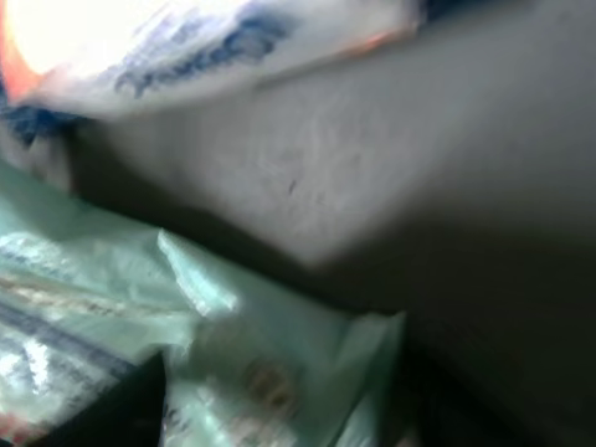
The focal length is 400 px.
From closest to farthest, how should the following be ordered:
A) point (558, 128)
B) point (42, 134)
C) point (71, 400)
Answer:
point (558, 128)
point (71, 400)
point (42, 134)

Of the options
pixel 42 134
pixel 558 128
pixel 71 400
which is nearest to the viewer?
pixel 558 128

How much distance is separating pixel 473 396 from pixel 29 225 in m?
0.099

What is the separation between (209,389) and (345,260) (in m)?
0.039

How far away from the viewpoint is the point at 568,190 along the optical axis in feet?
0.235

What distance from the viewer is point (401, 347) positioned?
8.8 cm

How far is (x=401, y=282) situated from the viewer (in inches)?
3.43

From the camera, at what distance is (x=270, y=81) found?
3.42 inches

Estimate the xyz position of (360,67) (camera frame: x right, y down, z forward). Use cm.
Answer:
(1.2, -3.1, 7.9)

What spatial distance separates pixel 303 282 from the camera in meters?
0.096

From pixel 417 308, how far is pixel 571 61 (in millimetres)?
53

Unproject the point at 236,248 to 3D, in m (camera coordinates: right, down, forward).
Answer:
(-0.016, 0.006, 0.101)

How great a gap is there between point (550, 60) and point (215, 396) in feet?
0.280

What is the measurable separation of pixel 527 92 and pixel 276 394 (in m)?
0.071

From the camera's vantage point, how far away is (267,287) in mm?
86

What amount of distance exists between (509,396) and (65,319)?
0.098m

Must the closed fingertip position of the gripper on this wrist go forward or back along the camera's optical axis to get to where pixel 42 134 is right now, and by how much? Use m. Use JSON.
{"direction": "forward", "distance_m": 0.022}

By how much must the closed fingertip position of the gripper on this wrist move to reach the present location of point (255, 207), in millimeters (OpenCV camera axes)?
(-7, -38, 1)

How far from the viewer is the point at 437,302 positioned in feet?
0.279

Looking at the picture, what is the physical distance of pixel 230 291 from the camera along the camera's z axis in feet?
0.271

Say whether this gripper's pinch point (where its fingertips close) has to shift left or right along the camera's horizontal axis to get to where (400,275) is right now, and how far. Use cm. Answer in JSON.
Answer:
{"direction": "right", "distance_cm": 2.5}

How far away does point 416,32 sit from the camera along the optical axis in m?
0.074

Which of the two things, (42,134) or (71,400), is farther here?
(42,134)

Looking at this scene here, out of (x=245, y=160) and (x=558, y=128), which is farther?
(x=245, y=160)

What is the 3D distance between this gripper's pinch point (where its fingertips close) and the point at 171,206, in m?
0.050

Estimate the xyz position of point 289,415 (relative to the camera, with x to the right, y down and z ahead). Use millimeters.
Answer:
(-2, 37, 77)
